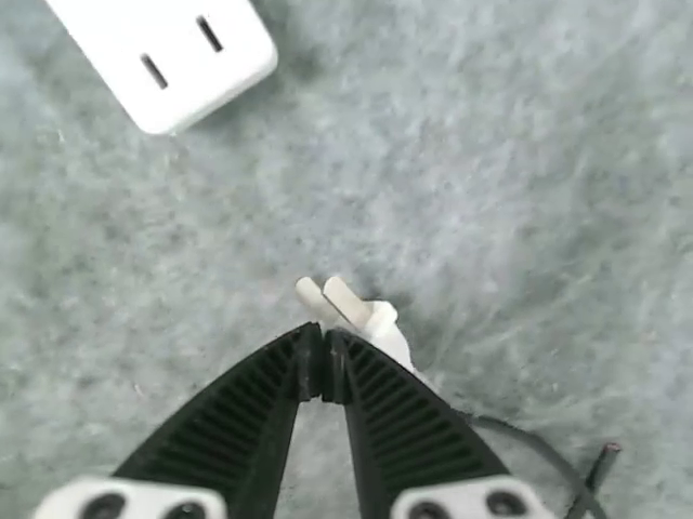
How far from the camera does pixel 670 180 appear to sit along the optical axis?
0.132m

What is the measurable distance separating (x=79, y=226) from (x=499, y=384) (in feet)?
0.414

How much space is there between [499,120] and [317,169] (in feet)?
0.153

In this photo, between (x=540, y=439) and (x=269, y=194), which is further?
(x=540, y=439)

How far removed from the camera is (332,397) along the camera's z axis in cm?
11.6

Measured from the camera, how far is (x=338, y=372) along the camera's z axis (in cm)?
11.4

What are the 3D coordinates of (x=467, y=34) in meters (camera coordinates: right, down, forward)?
(0.025, -0.052, 0.112)

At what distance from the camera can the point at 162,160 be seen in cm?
11.7

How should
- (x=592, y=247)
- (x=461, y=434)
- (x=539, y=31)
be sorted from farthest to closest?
(x=592, y=247) → (x=539, y=31) → (x=461, y=434)

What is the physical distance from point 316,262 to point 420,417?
0.052 m

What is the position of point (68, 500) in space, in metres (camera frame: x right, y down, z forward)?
(-0.041, 0.035, 0.070)

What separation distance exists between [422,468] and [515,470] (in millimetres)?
101

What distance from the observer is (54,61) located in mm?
107

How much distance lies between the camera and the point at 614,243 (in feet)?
0.451

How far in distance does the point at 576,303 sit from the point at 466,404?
4.6 cm

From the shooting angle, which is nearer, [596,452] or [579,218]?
[579,218]

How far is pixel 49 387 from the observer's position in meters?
0.136

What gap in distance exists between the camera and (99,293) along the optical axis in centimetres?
12.8

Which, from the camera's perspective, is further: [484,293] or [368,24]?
[484,293]

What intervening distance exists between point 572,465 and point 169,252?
0.489 ft

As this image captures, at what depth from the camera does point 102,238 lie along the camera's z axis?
0.402 ft

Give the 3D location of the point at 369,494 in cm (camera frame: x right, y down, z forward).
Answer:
(0.2, 3.9, 8.1)

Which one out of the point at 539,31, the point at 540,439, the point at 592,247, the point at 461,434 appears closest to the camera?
the point at 461,434
